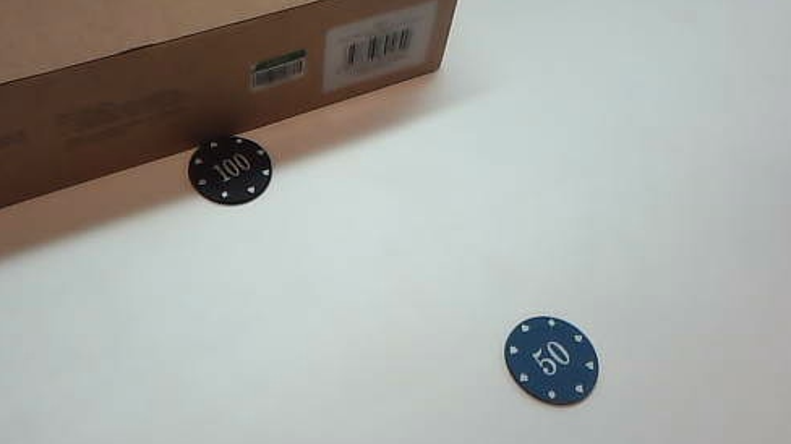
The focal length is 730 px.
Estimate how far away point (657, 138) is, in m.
0.385
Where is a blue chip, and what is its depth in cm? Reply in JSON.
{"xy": [551, 358], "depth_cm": 30.6}
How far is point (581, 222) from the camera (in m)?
0.349
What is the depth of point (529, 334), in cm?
31.1
